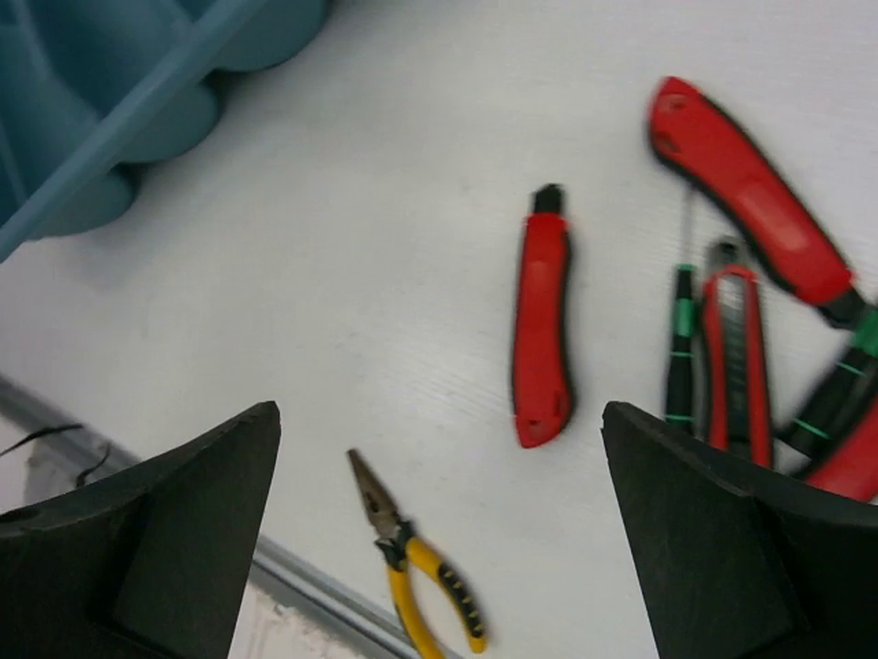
| the screwdriver at x=681, y=371 forward separation from fingertips along the gripper's pointing direction | 0.098 m |
| the pliers at x=401, y=545 offset from gripper (L/R) | Left: 0.028 m |
| the screwdriver at x=681, y=371 lateral displacement relative to the gripper | Right: 0.132 m |
| tool tip to the pliers at x=401, y=545 along axis | 0.058 m |
